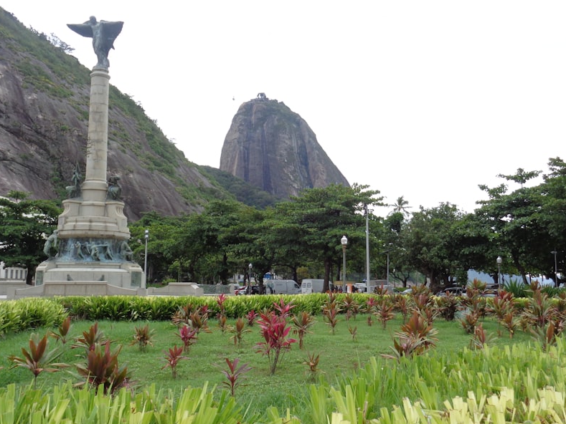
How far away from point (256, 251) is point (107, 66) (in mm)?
15705

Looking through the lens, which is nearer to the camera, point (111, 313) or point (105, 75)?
point (111, 313)

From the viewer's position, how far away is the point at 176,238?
1583 inches

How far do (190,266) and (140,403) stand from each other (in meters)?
45.8

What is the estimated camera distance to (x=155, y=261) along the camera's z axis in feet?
156

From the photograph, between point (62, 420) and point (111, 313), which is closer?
point (62, 420)

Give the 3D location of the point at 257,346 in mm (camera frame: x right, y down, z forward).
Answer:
(-471, 2457, 9247)

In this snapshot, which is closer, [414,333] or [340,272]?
[414,333]

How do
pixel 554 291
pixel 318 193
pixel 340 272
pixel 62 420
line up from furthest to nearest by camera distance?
pixel 340 272 > pixel 318 193 > pixel 554 291 > pixel 62 420

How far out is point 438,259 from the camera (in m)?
37.3

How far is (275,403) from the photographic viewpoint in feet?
15.4

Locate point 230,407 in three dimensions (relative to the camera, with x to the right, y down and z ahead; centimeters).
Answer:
(-27, 100, 257)

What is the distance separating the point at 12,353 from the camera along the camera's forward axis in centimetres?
837

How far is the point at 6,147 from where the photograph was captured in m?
70.0

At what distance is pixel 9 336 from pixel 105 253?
37.1ft

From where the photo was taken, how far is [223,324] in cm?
1119

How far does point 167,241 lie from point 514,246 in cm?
2680

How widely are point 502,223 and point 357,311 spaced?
1429 centimetres

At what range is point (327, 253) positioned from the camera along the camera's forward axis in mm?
30851

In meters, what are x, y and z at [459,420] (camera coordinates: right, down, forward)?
(0.80, 0.94, 2.27)

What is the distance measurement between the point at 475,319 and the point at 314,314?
18.1 feet

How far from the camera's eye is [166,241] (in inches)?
1657

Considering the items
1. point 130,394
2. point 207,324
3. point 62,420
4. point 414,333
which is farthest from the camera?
point 207,324
